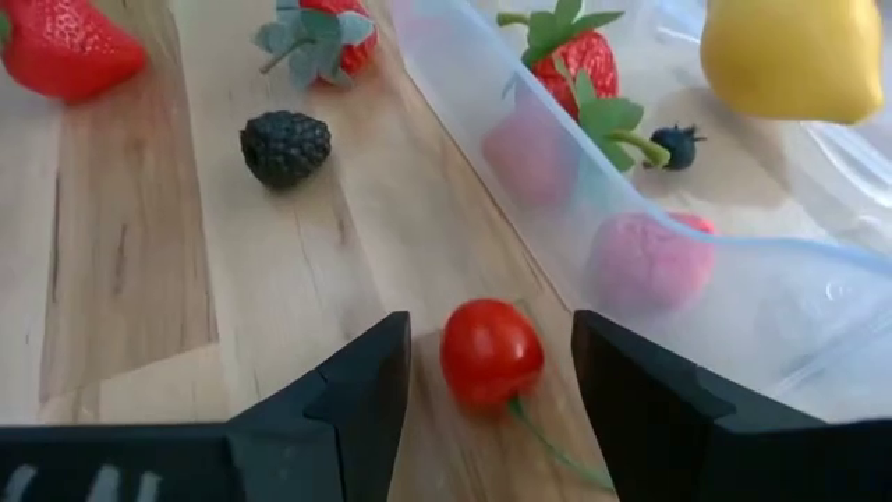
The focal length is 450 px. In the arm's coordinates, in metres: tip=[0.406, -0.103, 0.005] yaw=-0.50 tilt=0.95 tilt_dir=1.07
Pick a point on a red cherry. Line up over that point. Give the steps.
Red cherry: pixel (489, 353)
Spot straight below the gripper: (496, 330)
Error right in the picture: about -0.002 m
Error up in the picture: about -0.008 m
Picture right, in the arm's axes = (cos(yaw), sin(yaw)) = (cos(-0.50), sin(-0.50)) = (0.878, -0.479)
Picture up, in the arm's axes = (-sin(yaw), cos(yaw)) = (0.479, 0.878)
Move = error right * picture right + error up * picture up = -0.002 * (0.878, -0.479) + (-0.008) * (0.479, 0.878) = (-0.006, -0.006) m
New position = tip + move = (0.406, -0.103) + (-0.006, -0.006) = (0.400, -0.109) m
Distance to move = sqrt((-0.006)^2 + (-0.006)^2) = 0.008 m
Lined up before moving (within 0.02 m)? 0.008 < 0.02, so yes
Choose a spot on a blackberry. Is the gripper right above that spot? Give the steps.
Blackberry: pixel (286, 147)
Spot straight below the gripper: (496, 330)
Error right in the picture: about -0.061 m
Error up in the picture: about 0.057 m
Picture right, in the arm's axes = (cos(yaw), sin(yaw)) = (cos(-0.50), sin(-0.50)) = (0.878, -0.479)
Picture up, in the arm's axes = (-sin(yaw), cos(yaw)) = (0.479, 0.878)
Move = error right * picture right + error up * picture up = -0.061 * (0.878, -0.479) + 0.057 * (0.479, 0.878) = (-0.026, 0.079) m
New position = tip + move = (0.406, -0.103) + (-0.026, 0.079) = (0.380, -0.024) m
Distance to move = sqrt((-0.026)^2 + 0.079^2) = 0.083 m
Lined up (within 0.02 m)? 0.083 >= 0.02, so no
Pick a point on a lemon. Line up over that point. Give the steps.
Lemon: pixel (789, 52)
Spot straight below the gripper: (496, 330)
Error right in the picture: about 0.089 m
Error up in the picture: about 0.076 m
Picture right, in the arm's axes = (cos(yaw), sin(yaw)) = (cos(-0.50), sin(-0.50)) = (0.878, -0.479)
Picture up, in the arm's axes = (-sin(yaw), cos(yaw)) = (0.479, 0.878)
Move = error right * picture right + error up * picture up = 0.089 * (0.878, -0.479) + 0.076 * (0.479, 0.878) = (0.115, 0.024) m
New position = tip + move = (0.406, -0.103) + (0.115, 0.024) = (0.521, -0.079) m
Distance to move = sqrt(0.115^2 + 0.024^2) = 0.117 m
Lined up before moving (within 0.02 m)? 0.117 >= 0.02, so no
